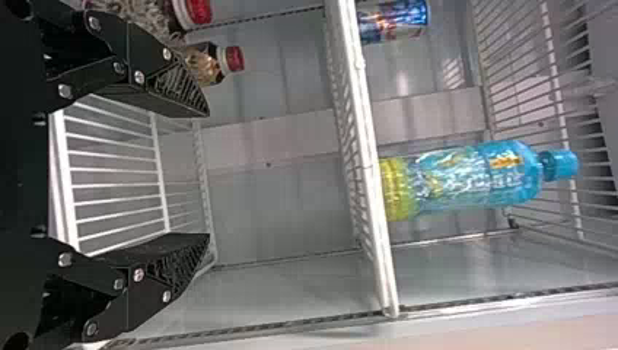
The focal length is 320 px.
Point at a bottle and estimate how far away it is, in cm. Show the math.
Pixel: (486, 175)
Opposite edges: (476, 147), (484, 206)
Apparent size = sqrt((484 - 476)**2 + (206 - 147)**2) = 60 px
True size ~ 5.9 cm
Depth = focal length * true size / apparent size = 320 * 5.9 / 60 = 31.5 cm
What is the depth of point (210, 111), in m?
0.64
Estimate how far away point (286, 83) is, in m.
0.64
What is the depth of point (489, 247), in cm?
49.0
